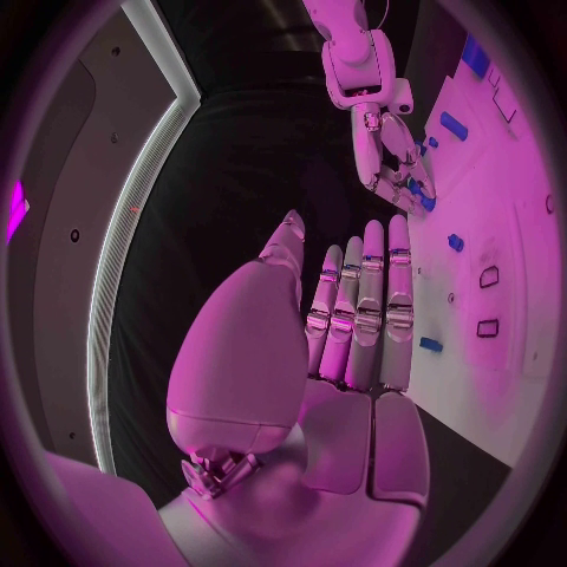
The direct distance between the surface at x=345, y=113 and the surface at x=251, y=188 works out to 71.2 centimeters.
The distance from the surface at x=178, y=148 to the surface at x=226, y=116 is 47.3 centimeters.
The scene depth at the surface at x=226, y=116 is 92.6 centimeters.
Relative to the camera, the surface at x=419, y=360 sits at a depth of 16.8 centimeters.
